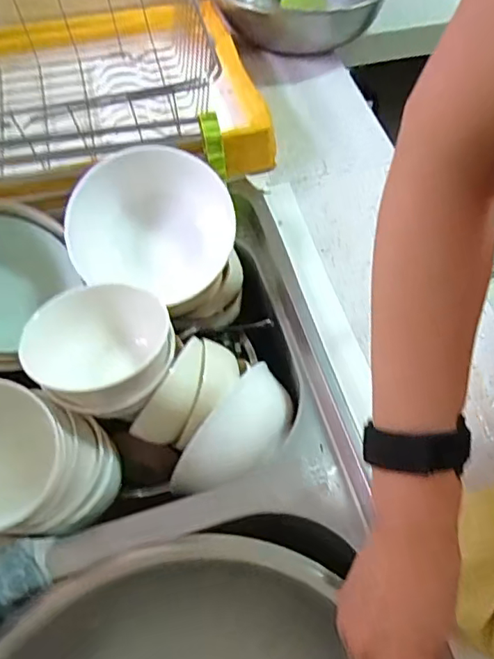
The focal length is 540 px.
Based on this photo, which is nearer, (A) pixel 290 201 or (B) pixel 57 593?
(B) pixel 57 593

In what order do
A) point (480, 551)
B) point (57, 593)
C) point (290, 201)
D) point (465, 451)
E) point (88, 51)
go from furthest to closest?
1. point (88, 51)
2. point (290, 201)
3. point (57, 593)
4. point (480, 551)
5. point (465, 451)

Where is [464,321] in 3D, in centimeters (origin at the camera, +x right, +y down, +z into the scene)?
(12.4, -0.3, 28.6)

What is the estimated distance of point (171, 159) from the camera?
21.11 inches

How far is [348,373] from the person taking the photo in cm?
46.6

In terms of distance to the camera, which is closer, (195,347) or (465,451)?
(465,451)

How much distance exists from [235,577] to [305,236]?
33.7cm

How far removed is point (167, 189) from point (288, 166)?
0.158 metres

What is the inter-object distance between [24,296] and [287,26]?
1.485 ft

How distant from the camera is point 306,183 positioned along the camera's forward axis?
0.616 meters

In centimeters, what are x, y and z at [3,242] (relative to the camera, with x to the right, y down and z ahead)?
(-21.1, -7.3, 54.1)

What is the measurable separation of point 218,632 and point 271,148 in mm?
478

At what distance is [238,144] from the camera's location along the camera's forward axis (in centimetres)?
59.4

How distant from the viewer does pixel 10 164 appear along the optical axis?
1.880 feet

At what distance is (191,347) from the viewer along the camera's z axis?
501mm

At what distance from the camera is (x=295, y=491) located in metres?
0.426

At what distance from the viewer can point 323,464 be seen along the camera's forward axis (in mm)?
427

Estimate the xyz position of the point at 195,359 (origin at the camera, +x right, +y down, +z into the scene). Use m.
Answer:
(-0.040, 0.030, 0.496)

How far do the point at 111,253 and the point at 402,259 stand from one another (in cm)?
34.8

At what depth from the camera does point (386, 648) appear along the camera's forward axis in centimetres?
27.3

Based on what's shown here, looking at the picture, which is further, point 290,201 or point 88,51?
point 88,51

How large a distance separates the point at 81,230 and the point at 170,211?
83 millimetres

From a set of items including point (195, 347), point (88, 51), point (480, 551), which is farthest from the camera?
point (88, 51)
